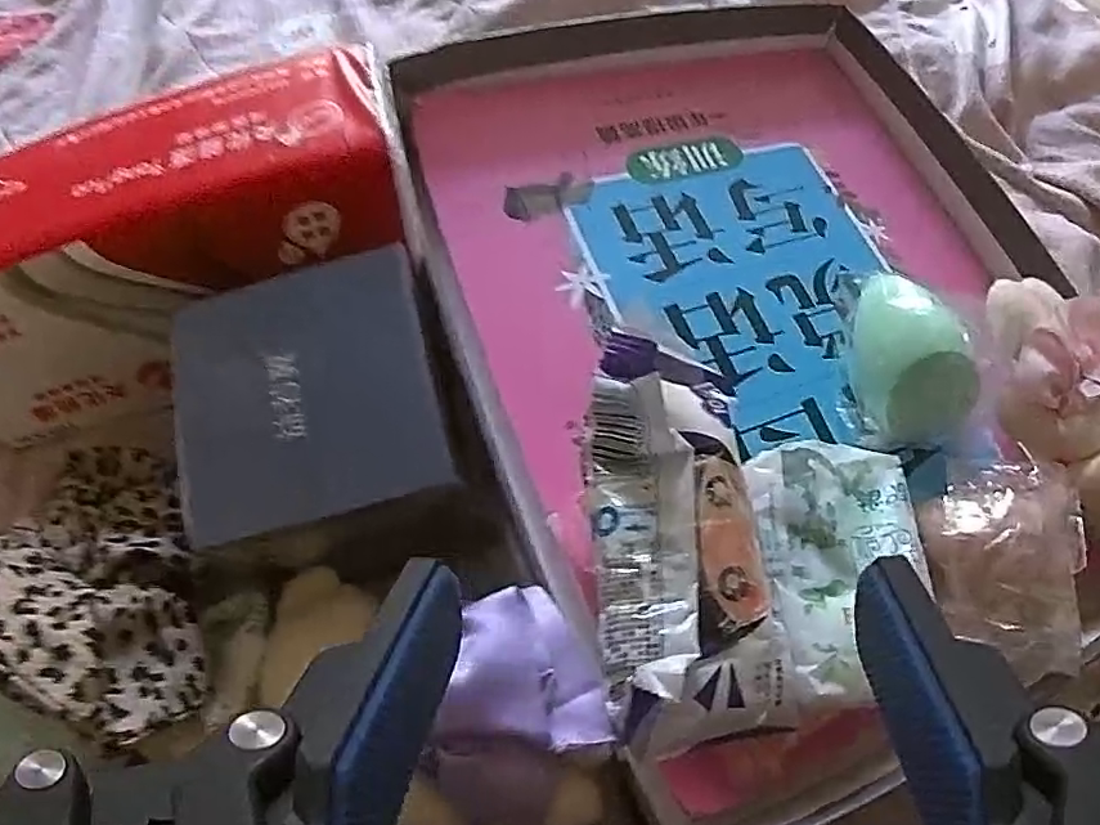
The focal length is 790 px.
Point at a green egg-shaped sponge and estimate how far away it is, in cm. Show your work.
Location: (911, 344)
Edges: (896, 274), (924, 448)
Span in the image = sqrt((924 - 896)**2 + (448 - 274)**2) = 176 px
True span ~ 6.0 cm
Distance = focal length * true span / span in the image = 790 * 6.0 / 176 = 26.9 cm
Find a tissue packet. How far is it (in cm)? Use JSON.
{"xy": [831, 536], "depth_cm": 21.3}
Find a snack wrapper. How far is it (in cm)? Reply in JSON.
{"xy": [647, 497], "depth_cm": 19.5}
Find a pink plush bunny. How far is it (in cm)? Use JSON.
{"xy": [1072, 368], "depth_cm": 24.6}
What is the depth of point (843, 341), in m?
0.288
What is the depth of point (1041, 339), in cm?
24.9
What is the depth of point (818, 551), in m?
0.211
